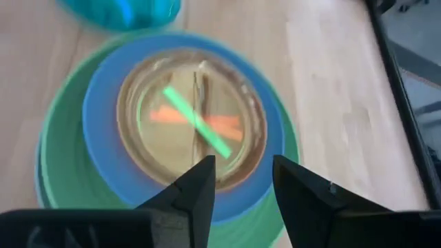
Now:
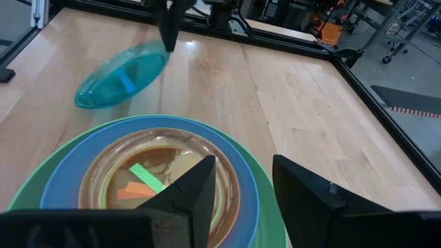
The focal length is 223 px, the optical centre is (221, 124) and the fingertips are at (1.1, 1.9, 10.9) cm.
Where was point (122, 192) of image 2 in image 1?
[155, 115]
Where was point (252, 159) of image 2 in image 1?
[280, 103]
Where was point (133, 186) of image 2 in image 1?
[166, 110]
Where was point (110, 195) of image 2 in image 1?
[145, 116]
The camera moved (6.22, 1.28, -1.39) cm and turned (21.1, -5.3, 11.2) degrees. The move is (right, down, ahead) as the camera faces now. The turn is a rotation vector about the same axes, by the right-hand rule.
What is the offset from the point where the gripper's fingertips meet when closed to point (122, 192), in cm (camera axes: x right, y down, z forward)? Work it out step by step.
Match in image 1: (155, 115)
Lens distortion: small
With the camera's turn undone = (155, 115) rotated by (-21.1, 5.3, -11.2) degrees = (181, 211)
Shift in x = 181 - 122 = 59 px
Pixels from centre = 181 - 221 = -40 px
Depth = (focal length * move right - pixels from centre * move ahead) / shift = (223 * 6.22 - (-40) * (-1.39)) / 59 = (1387.06 - 55.6) / 59 = 1331.46 / 59 = 22.6 cm
Right of the camera = (x - centre x) * depth / focal length = (122 - 221) * 22.6 / 223 = -10.0 cm
Down from the camera = (y - centre y) * depth / focal length = (192 - 124) * 22.6 / 223 = 6.9 cm
From the fingertips = (right, down, depth) - fingertips = (-10.0, 6.9, 22.6) - (1.1, 1.9, 10.9) = (-11.1, 5.0, 11.7) cm
Between the fingers? no
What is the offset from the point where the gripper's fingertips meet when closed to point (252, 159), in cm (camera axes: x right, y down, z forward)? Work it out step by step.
Match in image 1: (280, 103)
Lens distortion: small
With the camera's turn undone = (280, 103) rotated by (-21.1, 5.3, -11.2) degrees = (307, 173)
Shift in x = 307 - 252 = 55 px
Pixels from centre = 307 - 221 = 86 px
Depth = (focal length * move right - pixels from centre * move ahead) / shift = (223 * 6.22 - 86 * (-1.39)) / 55 = (1387.06 - (-119.54)) / 55 = 1506.6 / 55 = 27.4 cm
Right of the camera = (x - centre x) * depth / focal length = (252 - 221) * 27.4 / 223 = 3.8 cm
Down from the camera = (y - centre y) * depth / focal length = (159 - 124) * 27.4 / 223 = 4.3 cm
From the fingertips = (right, down, depth) - fingertips = (3.8, 4.3, 27.4) - (1.1, 1.9, 10.9) = (2.7, 2.4, 16.5) cm
Between the fingers? no
